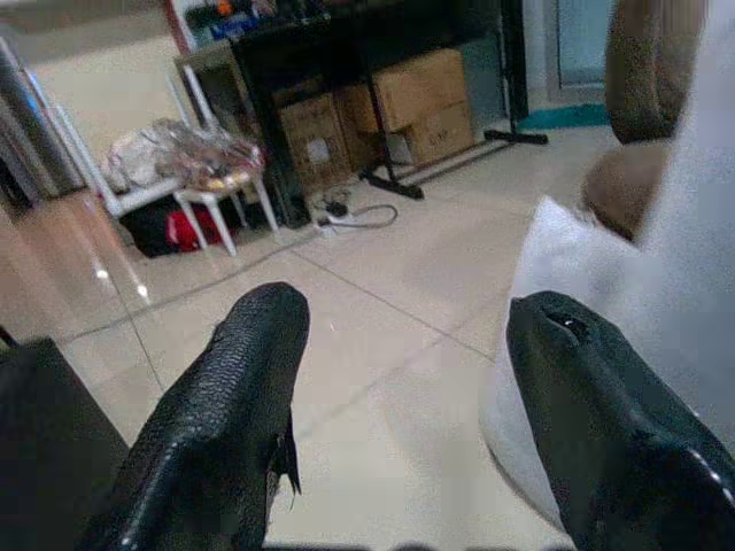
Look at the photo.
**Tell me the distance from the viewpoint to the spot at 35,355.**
Around 80.9 cm.

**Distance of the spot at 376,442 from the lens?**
Approximately 85.1 cm.

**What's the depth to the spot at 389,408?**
Depth: 91.3 cm.

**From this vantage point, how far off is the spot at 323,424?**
Around 91.7 cm.

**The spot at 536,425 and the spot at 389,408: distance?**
Somewhere around 85.8 cm.

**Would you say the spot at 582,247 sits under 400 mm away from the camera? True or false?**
false

